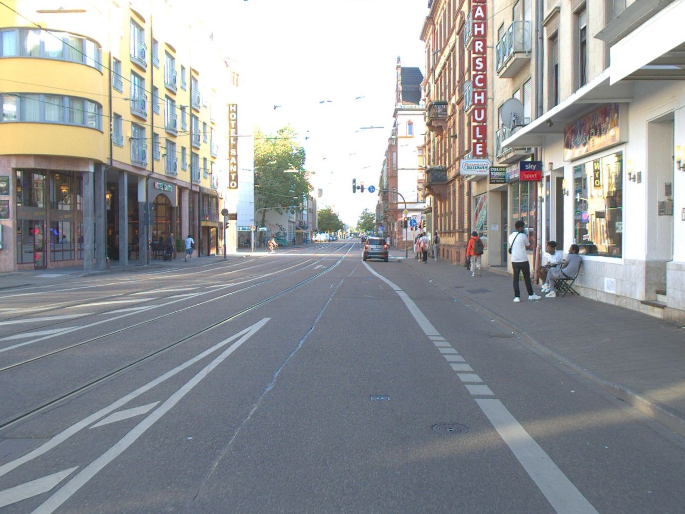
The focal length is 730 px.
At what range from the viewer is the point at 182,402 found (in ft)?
23.1

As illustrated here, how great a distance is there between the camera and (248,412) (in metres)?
6.73

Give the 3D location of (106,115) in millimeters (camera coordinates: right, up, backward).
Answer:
(-11690, 6667, -36805)

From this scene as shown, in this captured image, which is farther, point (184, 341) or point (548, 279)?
point (548, 279)

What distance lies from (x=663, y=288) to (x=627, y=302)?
1.11 metres

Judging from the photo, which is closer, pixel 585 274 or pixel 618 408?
pixel 618 408

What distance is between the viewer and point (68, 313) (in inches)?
618

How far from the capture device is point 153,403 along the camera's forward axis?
23.5 feet

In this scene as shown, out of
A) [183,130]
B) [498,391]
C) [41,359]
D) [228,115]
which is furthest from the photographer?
[228,115]

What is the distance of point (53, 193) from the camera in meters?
37.7

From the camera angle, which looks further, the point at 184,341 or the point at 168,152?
the point at 168,152

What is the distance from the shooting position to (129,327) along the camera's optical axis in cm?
1322

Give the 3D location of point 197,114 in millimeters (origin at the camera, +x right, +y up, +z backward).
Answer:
(-11147, 10477, -56801)

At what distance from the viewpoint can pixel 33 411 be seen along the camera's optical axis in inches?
269

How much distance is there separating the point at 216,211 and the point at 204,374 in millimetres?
54100

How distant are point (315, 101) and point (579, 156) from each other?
9500 millimetres

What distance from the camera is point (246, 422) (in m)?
6.38

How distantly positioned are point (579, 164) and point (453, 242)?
962 inches

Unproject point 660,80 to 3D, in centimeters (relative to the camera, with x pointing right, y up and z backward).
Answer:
(560, 297, -1258)

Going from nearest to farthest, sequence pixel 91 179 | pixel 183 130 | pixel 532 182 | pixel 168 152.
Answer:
pixel 532 182, pixel 91 179, pixel 168 152, pixel 183 130

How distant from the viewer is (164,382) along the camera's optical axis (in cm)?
804

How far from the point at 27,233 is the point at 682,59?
37.5m

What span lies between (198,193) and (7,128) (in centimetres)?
2490
